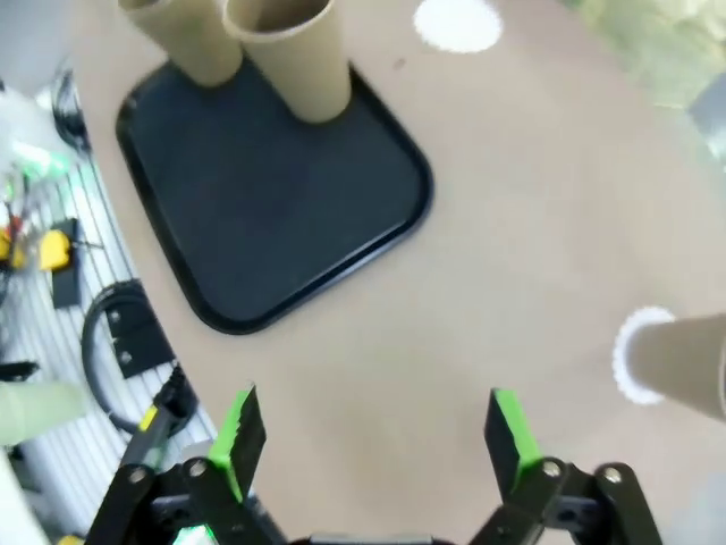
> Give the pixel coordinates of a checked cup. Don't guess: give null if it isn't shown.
null
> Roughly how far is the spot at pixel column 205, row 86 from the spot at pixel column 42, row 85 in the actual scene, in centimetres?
~59.5 cm
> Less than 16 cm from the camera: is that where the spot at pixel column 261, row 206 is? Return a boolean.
false
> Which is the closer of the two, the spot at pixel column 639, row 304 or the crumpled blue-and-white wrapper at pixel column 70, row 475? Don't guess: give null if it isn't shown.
null
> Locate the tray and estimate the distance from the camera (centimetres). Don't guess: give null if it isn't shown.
column 272, row 194, 38.6 cm
